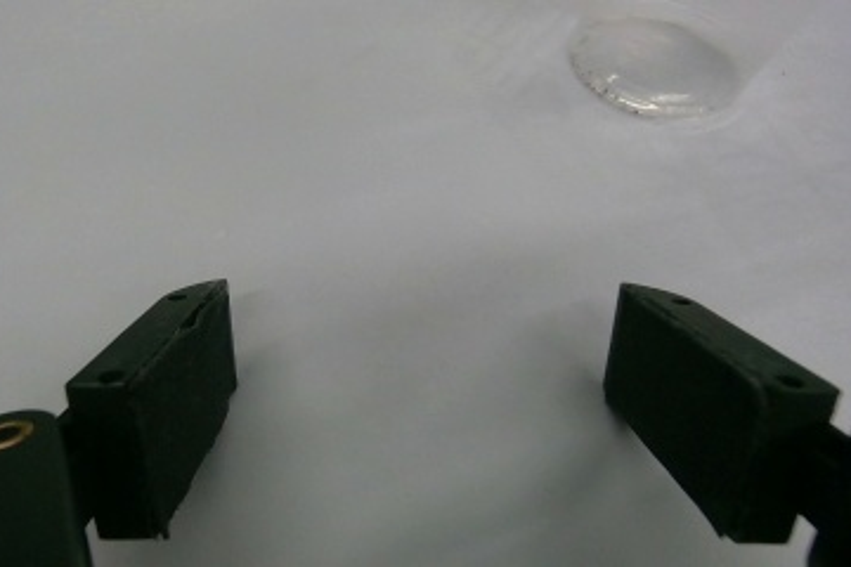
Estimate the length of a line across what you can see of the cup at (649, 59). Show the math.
Real span ≈ 6.2 cm
Edge pixels: (570, 59), (769, 59)
Apparent span = 769 − 570 = 199 px
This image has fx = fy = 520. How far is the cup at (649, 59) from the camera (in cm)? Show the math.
Depth = focal length × real span ÷ apparent span = 520 × 6.2 ÷ 199 = 16.2 cm
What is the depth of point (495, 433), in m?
0.101
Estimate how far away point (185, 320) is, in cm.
7.6
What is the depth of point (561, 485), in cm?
9.6
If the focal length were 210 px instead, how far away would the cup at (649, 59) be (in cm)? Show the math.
Depth = focal length × real span ÷ apparent span = 210 × 6.2 ÷ 199 = 6.5 cm
